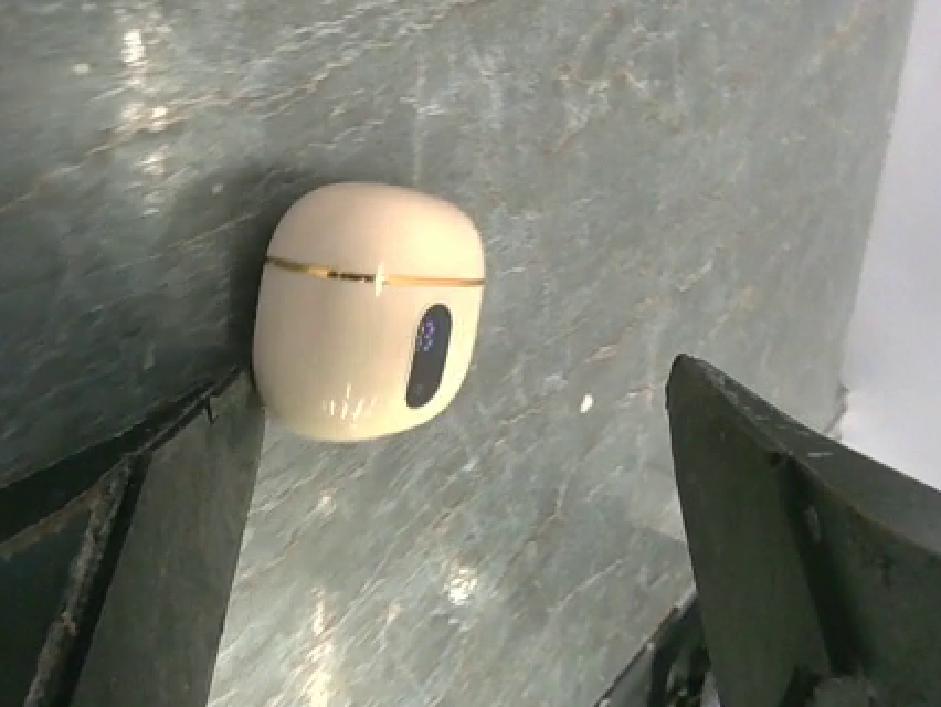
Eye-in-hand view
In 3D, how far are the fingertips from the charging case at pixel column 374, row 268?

2.8 centimetres

